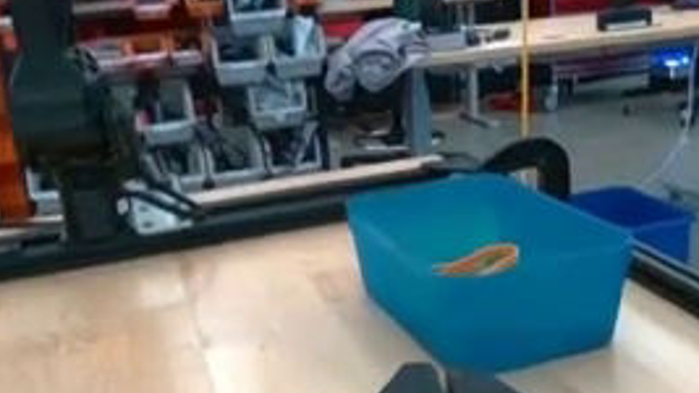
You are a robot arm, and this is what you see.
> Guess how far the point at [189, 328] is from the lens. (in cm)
Roughly 58.3 cm.
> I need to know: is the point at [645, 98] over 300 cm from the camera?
Yes.
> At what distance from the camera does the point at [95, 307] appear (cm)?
Roughly 63.6 cm.
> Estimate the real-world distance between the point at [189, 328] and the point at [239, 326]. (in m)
Roughly 0.035 m.
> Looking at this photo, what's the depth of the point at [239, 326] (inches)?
Roughly 22.9 in.
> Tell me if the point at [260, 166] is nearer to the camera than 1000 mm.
No.
